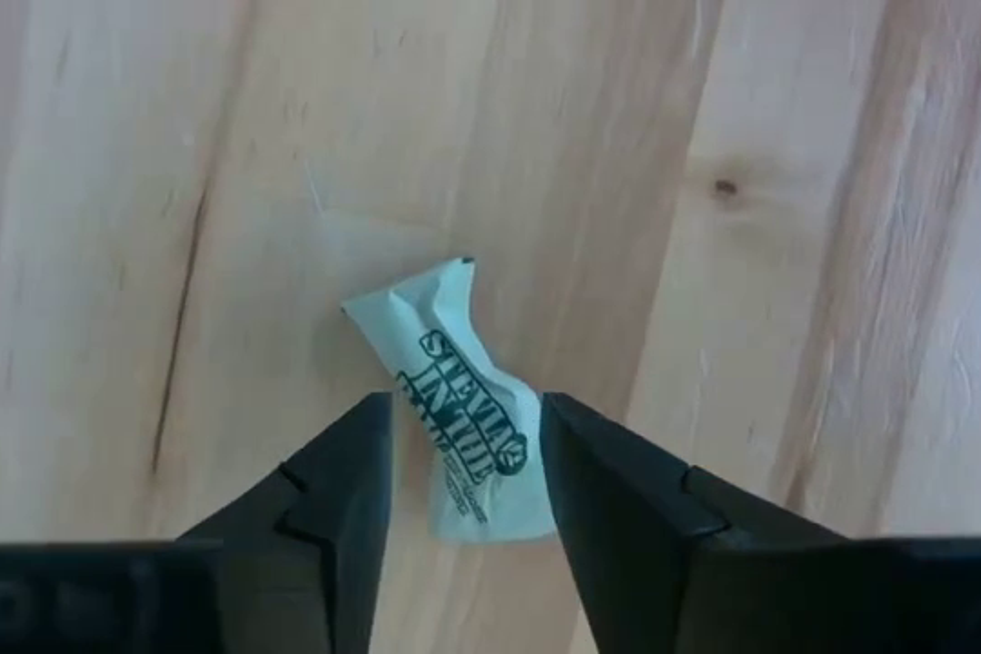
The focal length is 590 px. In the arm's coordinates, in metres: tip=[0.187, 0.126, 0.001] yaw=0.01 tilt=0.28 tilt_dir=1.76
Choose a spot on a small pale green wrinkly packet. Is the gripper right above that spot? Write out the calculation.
Small pale green wrinkly packet: at (476, 407)
Where the gripper would land: (480, 416)
Gap right in the image: about -0.001 m
Gap up in the image: about 0.001 m
Image right, in the arm's axes = (cos(yaw), sin(yaw)) = (cos(0.01), sin(0.01)) = (1.000, 0.010)
Image up, in the arm's axes = (-sin(yaw), cos(yaw)) = (-0.010, 1.000)
Move = gap right * image right + gap up * image up = -0.001 * (1.000, 0.010) + 0.001 * (-0.010, 1.000) = (-0.001, 0.001) m
Goal = tip + move = (0.187, 0.126) + (-0.001, 0.001) = (0.186, 0.127) m
Length of the move = sqrt((-0.001)^2 + 0.001^2) = 0.001 m
Lined up (within 0.02 m)? 0.001 < 0.02, so yes
